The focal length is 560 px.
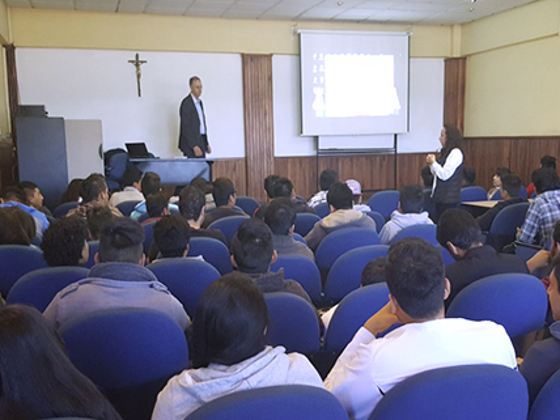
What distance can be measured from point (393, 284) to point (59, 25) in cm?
919

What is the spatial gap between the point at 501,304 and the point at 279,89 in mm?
8766

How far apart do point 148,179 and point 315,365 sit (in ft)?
12.9

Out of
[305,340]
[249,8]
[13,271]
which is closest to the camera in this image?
[305,340]

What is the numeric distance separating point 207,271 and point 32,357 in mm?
1508

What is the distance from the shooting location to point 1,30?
27.8ft

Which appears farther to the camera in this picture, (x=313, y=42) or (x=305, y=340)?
(x=313, y=42)

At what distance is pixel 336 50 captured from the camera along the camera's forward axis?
1041 centimetres

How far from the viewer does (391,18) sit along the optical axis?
34.4 feet

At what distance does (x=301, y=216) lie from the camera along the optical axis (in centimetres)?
496

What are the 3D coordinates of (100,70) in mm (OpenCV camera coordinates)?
(-3025, -2362, 9697)

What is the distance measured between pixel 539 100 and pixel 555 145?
88cm

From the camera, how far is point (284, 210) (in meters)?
3.45

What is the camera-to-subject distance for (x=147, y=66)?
9859 millimetres

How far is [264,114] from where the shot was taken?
10508 mm

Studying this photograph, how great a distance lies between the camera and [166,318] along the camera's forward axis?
6.48 ft

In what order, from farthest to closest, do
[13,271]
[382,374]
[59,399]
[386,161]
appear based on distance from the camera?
[386,161], [13,271], [382,374], [59,399]

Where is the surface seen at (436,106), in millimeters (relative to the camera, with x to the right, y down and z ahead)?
(3204, -2116, 11388)

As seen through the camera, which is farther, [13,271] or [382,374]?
[13,271]

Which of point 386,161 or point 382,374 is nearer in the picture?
point 382,374

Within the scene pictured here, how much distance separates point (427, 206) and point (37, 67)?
6.78 metres

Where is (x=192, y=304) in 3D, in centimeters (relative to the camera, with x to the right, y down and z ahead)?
(-42, 46, 276)

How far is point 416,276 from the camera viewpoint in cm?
176
